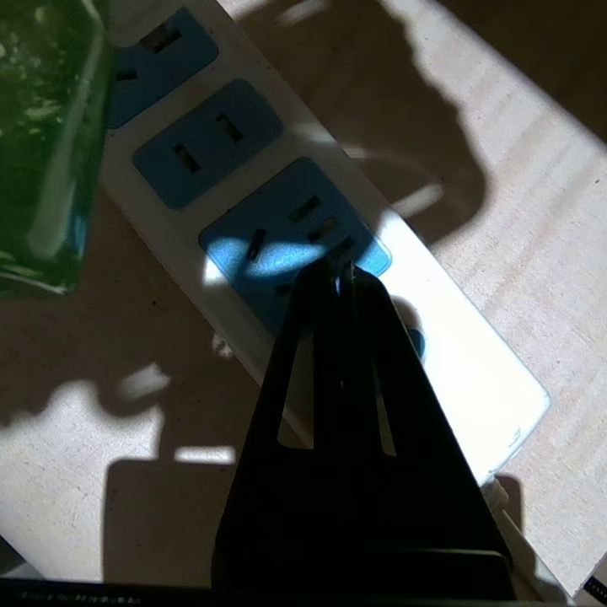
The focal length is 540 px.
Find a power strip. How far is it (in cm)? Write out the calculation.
Location: (485, 372)
Opposite edges: (207, 319), (371, 182)
Size in pixels = √((371 - 207)² + (319 - 182)²) = 214 px
Actual size ≈ 5.1 cm
Distance from the camera = focal length × actual size / size in pixels = 540 × 5.1 / 214 = 12.9 cm
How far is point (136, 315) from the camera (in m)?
0.151
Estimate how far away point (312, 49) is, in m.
0.158
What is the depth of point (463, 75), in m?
0.155
